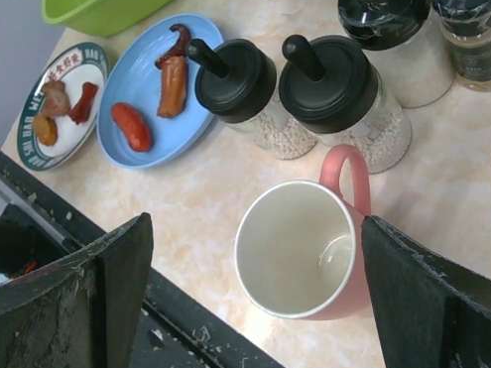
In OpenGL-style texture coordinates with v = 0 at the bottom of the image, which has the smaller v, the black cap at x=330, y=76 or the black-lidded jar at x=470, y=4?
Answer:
The black cap.
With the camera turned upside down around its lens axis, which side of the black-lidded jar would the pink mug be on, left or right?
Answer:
Right.
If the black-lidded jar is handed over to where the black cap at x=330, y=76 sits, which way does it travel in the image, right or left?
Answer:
Left.
